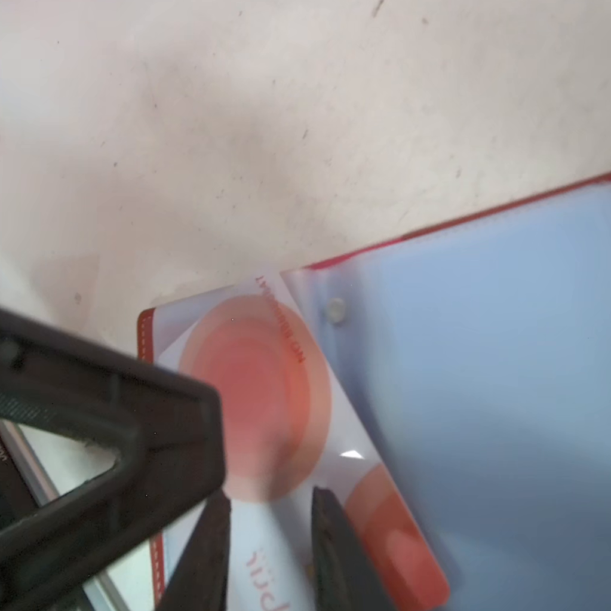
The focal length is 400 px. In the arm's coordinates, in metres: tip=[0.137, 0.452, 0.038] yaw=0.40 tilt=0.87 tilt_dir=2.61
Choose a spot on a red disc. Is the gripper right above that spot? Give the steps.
Red disc: at (255, 397)
Going straight down, the gripper lands at: (288, 497)
Error right in the image: about -0.010 m
Error up in the image: about 0.024 m
Image right, in the arm's axes = (cos(yaw), sin(yaw)) = (cos(0.40), sin(0.40)) = (0.921, 0.389)
Image up, in the arm's axes = (-sin(yaw), cos(yaw)) = (-0.389, 0.921)
Move = error right * image right + error up * image up = -0.010 * (0.921, 0.389) + 0.024 * (-0.389, 0.921) = (-0.019, 0.018) m
Target = tip + move = (0.137, 0.452) + (-0.019, 0.018) = (0.118, 0.470) m
Length of the move = sqrt((-0.019)^2 + 0.018^2) = 0.026 m
Lined up (within 0.02 m)? 0.026 >= 0.02, so no
